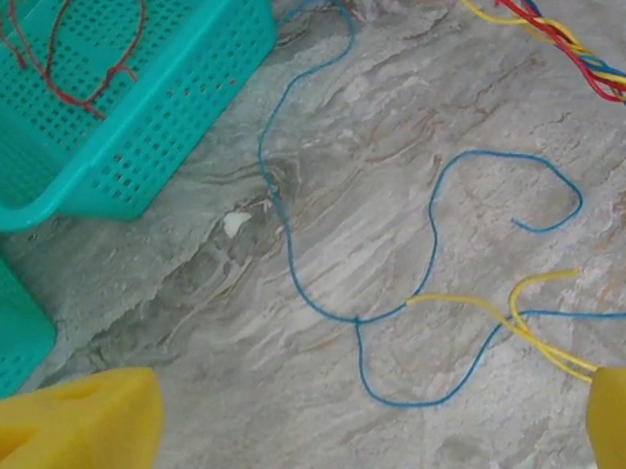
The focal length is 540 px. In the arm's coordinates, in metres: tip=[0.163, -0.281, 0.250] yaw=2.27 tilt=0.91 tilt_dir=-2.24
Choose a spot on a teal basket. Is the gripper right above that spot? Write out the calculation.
Teal basket: pixel (169, 130)
Going straight down, the gripper lands at: (478, 431)
Error right in the image: about -0.191 m
Error up in the image: about 0.194 m
Image right, in the arm's axes = (cos(yaw), sin(yaw)) = (cos(2.27), sin(2.27)) = (-0.644, 0.765)
Image up, in the arm's axes = (-sin(yaw), cos(yaw)) = (-0.765, -0.644)
Move = error right * image right + error up * image up = -0.191 * (-0.644, 0.765) + 0.194 * (-0.765, -0.644) = (-0.025, -0.271) m
Goal = tip + move = (0.163, -0.281) + (-0.025, -0.271) = (0.138, -0.552) m
Distance to move = sqrt((-0.025)^2 + (-0.271)^2) = 0.272 m
Lined up (within 0.02 m)? 0.272 >= 0.02, so no
